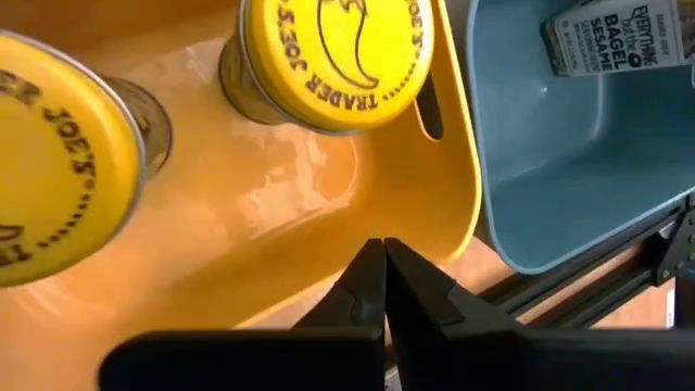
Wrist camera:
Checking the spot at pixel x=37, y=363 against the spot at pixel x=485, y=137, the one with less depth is the spot at pixel x=37, y=363.
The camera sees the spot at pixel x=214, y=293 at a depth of 0.18 m.
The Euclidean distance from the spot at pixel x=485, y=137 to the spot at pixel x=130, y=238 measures 0.22 m.
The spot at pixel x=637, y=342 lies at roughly 0.03 m from the camera.
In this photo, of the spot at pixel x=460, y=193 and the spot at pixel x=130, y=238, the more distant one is the spot at pixel x=130, y=238.
